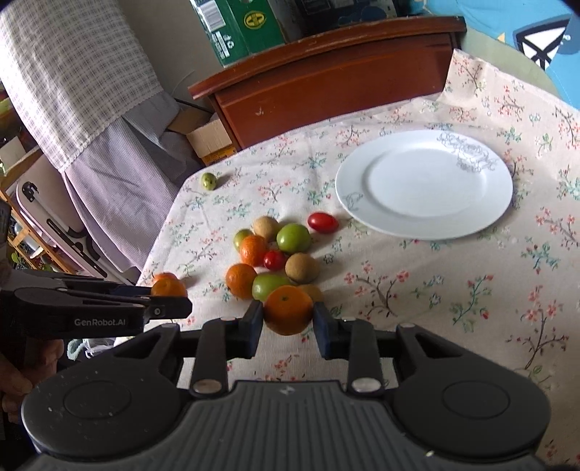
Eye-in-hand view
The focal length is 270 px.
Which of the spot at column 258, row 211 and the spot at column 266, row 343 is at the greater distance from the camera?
the spot at column 258, row 211

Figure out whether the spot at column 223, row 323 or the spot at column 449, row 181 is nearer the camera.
the spot at column 223, row 323

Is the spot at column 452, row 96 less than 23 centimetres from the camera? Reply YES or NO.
NO

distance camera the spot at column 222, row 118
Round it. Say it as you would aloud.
forty-four centimetres

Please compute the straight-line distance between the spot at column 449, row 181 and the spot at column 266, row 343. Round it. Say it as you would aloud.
twenty-five centimetres

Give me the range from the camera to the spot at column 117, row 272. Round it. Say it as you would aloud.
seventy-eight centimetres

